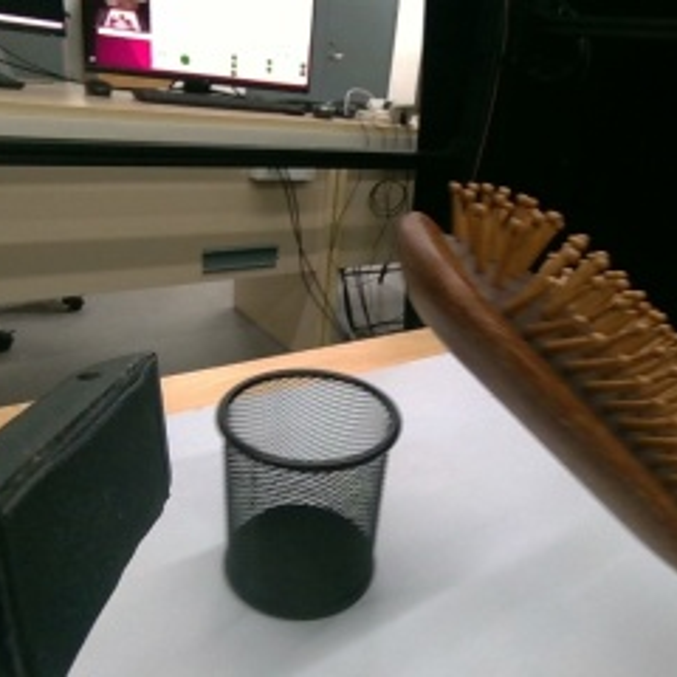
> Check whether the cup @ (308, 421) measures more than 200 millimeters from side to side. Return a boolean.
False
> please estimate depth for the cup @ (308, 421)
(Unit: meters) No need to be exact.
Approximately 0.34 meters
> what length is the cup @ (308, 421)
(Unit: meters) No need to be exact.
Approximately 0.13 meters
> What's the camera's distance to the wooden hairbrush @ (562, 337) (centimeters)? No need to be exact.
Approximately 14 centimeters
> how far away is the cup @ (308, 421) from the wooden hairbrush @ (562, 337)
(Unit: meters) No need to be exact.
Approximately 0.22 meters
